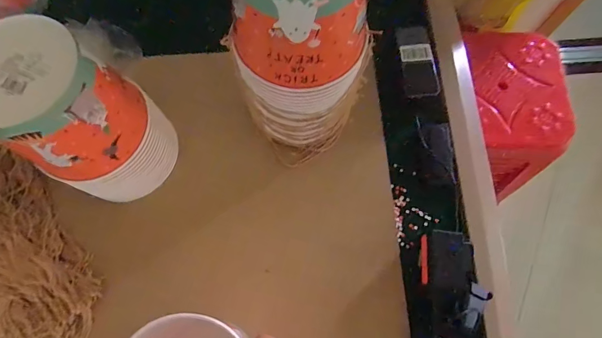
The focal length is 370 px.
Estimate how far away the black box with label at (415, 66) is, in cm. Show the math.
Edge pixels: (412, 26), (423, 97)
Actual span ≈ 11.9 cm
Span in pixels = sqrt((423 - 412)^2 + (97 - 26)^2) = 72 px
Depth = focal length * actual span / span in pixels = 370 * 11.9 / 72 = 61.2 cm
